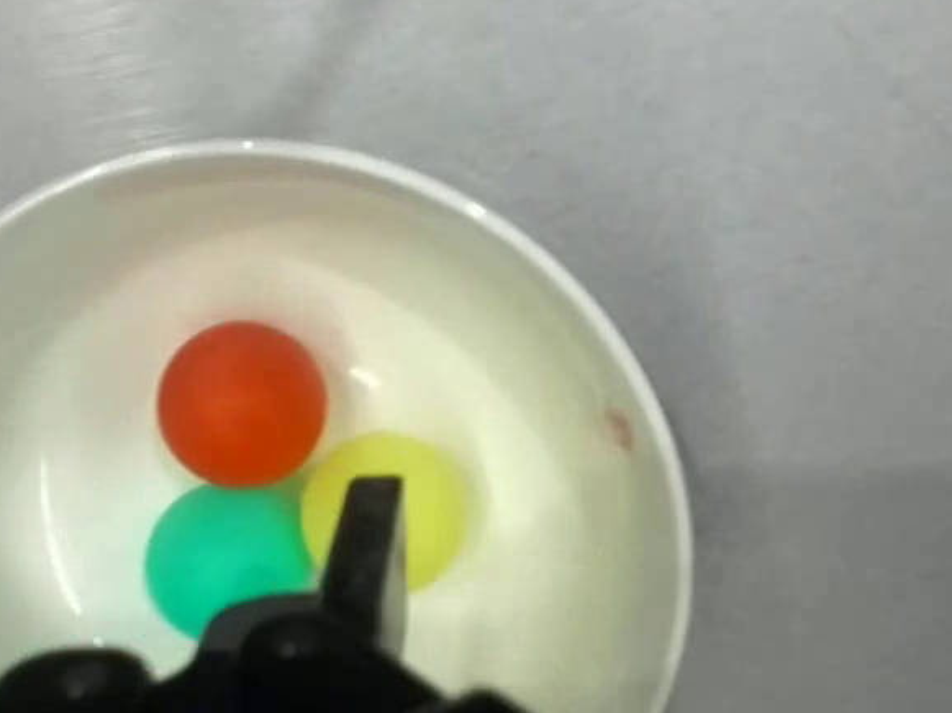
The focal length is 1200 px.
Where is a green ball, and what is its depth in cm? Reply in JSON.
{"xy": [228, 558], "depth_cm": 28.6}
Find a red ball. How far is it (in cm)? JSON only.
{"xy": [243, 389], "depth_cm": 28.2}
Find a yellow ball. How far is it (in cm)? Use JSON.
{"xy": [431, 544], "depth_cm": 29.0}
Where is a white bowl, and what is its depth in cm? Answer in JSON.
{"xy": [9, 479], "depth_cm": 29.4}
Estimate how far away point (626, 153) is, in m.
0.304
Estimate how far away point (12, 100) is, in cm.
30.1
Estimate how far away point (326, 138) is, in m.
0.304
